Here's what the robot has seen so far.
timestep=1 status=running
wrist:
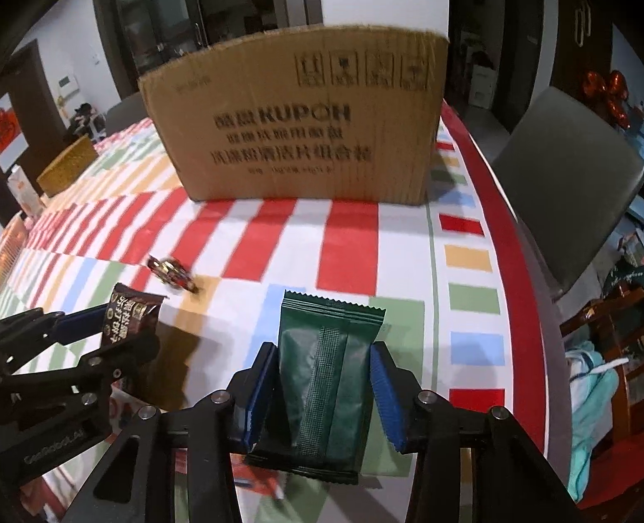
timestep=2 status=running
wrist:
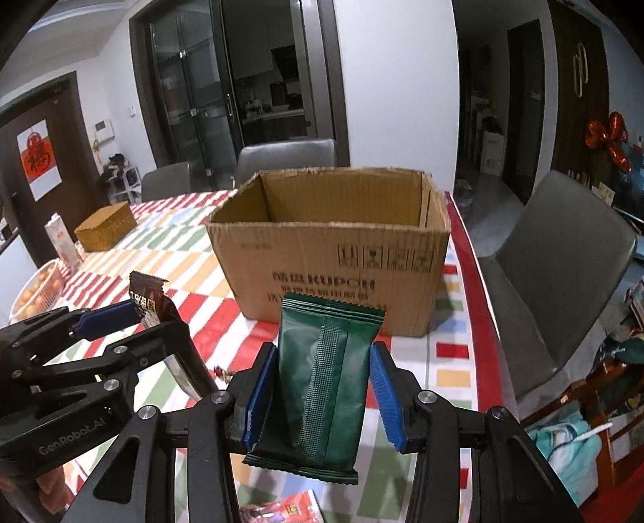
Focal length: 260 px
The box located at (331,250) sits 22.3cm from the camera.
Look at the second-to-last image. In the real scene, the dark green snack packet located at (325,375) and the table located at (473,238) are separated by 16.7cm, point to point.
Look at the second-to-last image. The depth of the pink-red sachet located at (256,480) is 10.0cm.
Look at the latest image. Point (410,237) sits 19.5cm from the camera.
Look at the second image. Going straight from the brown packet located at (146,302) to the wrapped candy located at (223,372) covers 16.7cm.
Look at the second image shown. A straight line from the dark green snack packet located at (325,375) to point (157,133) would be 227.3cm long.
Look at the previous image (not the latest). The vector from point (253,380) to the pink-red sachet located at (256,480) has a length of 7.9cm.
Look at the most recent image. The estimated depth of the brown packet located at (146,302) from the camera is 12.1cm.
